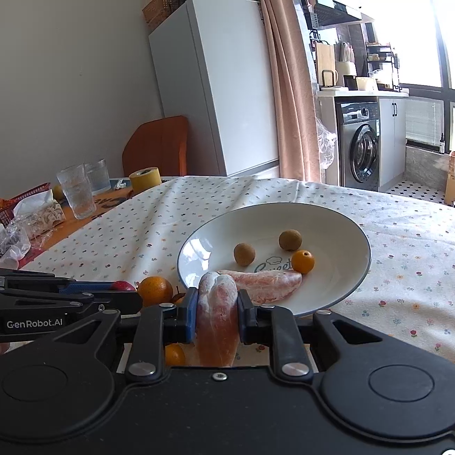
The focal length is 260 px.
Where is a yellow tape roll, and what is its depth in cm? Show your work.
Position in the image: (144, 177)
Opposite edges: (131, 184), (159, 174)
Size in the image = √((159 − 131)² + (184 − 174)²) = 30 px
True size ≈ 7.7 cm
Distance from the camera = focal length × true size / size in the image = 260 × 7.7 / 30 = 66.7 cm
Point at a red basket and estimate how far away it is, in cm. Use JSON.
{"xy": [5, 216], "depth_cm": 61.1}
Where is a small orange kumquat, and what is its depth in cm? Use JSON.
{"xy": [302, 261], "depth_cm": 26.2}
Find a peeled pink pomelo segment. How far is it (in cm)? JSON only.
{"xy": [217, 315], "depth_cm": 11.2}
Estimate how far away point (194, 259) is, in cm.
29.3
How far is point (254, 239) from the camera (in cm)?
33.7
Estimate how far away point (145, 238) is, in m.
0.393
